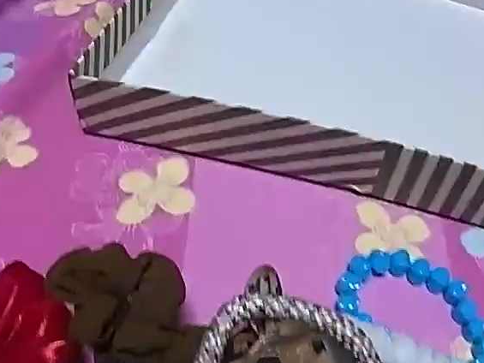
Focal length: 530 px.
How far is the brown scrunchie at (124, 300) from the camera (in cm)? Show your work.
Real span ≈ 3.8 cm
Opposite edges: (102, 353), (157, 254)
Apparent span = √((157 − 102)² + (353 − 254)²) = 113 px
Distance from the camera = focal length × real span ÷ apparent span = 530 × 3.8 ÷ 113 = 17.8 cm
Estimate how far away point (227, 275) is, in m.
0.214
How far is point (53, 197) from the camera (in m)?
0.241
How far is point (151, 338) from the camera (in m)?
0.166
